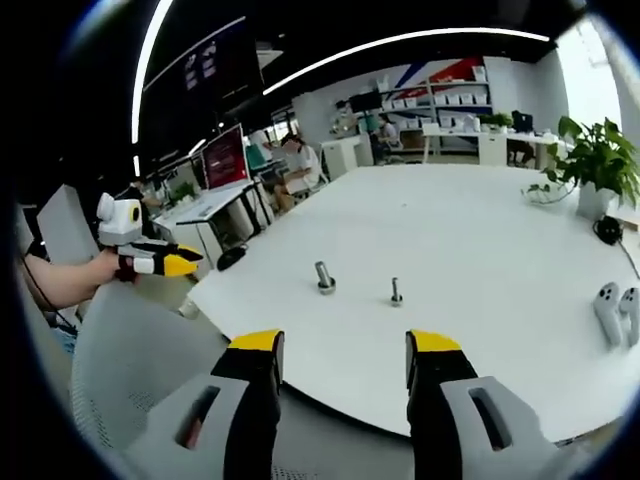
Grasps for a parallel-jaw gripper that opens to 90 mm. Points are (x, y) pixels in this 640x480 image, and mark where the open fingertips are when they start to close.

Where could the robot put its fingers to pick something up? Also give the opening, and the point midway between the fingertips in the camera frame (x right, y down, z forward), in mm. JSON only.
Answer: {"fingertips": [[310, 283], [336, 268]], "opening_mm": 59, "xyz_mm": [-23, 69, 402]}

